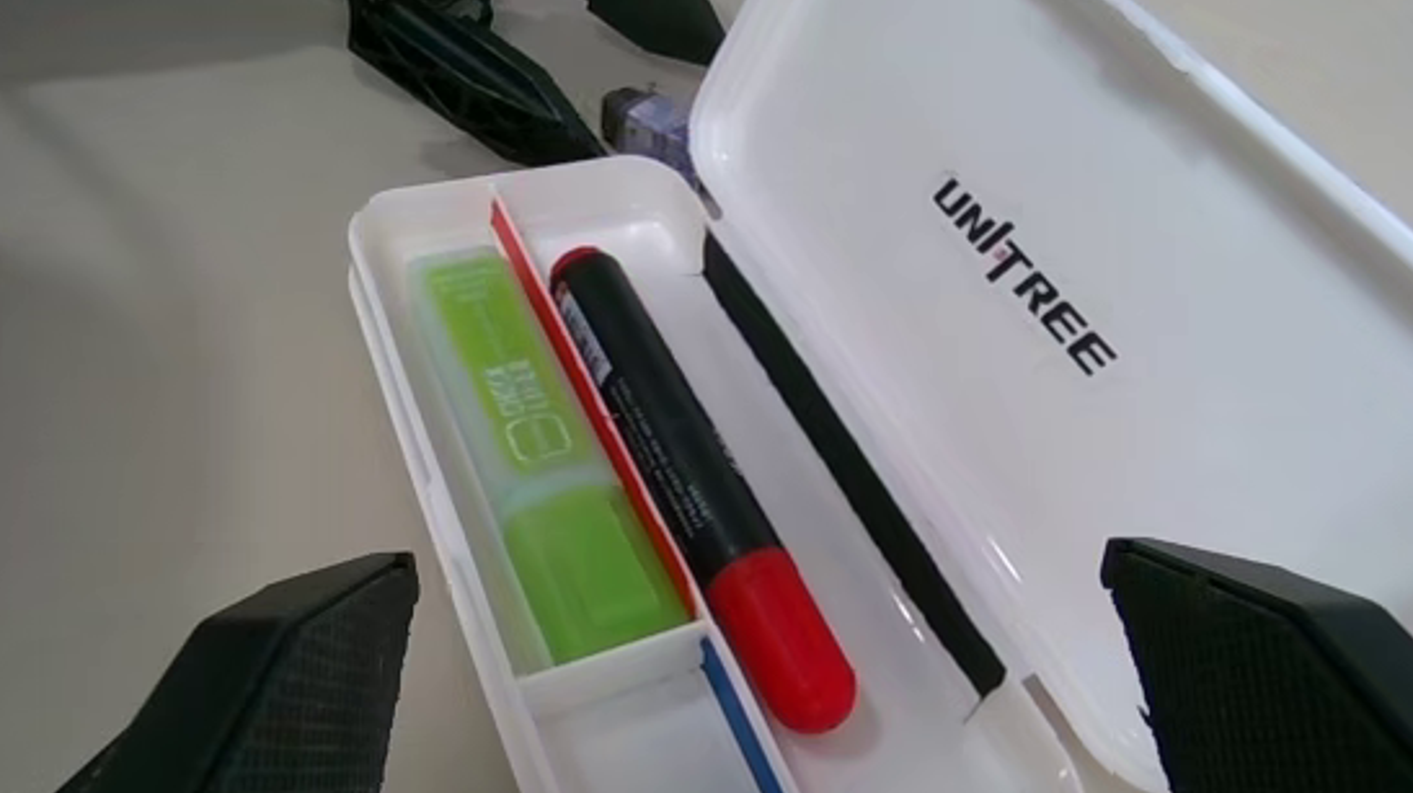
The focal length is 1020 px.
Input: Determine whether the red marker seen at <755, 590> is narrower than 3 centimetres.
Output: Yes
Input: In this image, is the green marker seen at <592, 579> narrower than 5 centimetres?
Output: Yes
